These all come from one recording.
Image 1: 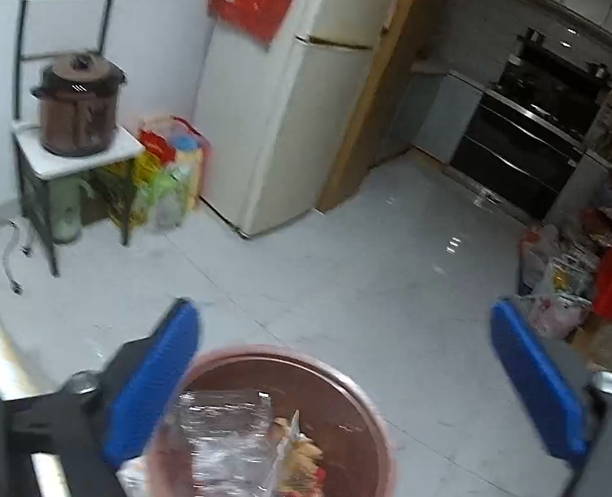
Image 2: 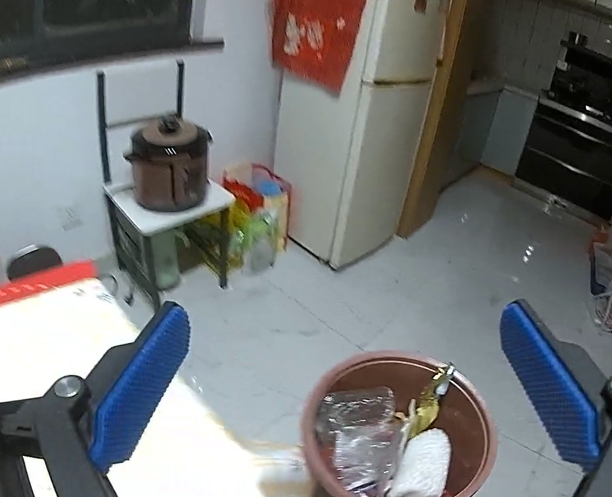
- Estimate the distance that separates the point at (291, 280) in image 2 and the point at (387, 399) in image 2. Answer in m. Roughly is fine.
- approximately 1.2m
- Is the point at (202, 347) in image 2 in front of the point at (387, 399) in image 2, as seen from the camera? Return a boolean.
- false
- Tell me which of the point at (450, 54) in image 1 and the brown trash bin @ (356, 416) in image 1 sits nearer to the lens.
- the brown trash bin @ (356, 416) in image 1
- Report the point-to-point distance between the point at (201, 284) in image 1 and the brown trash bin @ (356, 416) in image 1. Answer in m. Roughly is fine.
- approximately 1.1m
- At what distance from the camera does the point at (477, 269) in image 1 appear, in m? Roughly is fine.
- approximately 2.1m
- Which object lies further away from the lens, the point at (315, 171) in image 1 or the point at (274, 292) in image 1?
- the point at (315, 171) in image 1
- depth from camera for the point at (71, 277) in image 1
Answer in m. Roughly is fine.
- approximately 1.2m
